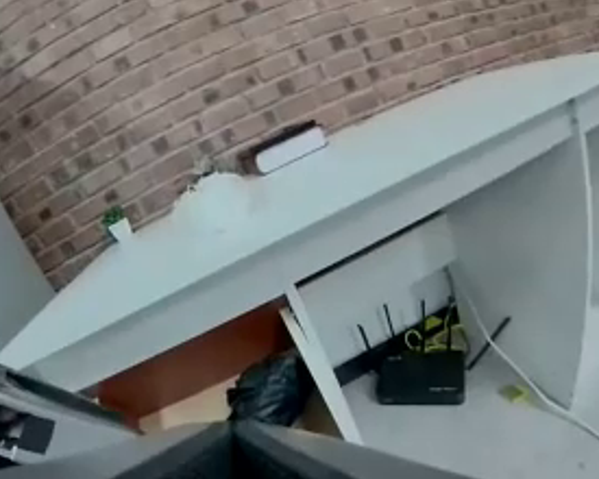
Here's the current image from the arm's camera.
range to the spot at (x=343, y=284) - 0.866 meters
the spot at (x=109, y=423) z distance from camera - 0.154 meters
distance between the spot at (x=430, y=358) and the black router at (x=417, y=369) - 0.053 meters
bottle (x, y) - can't see any bottle
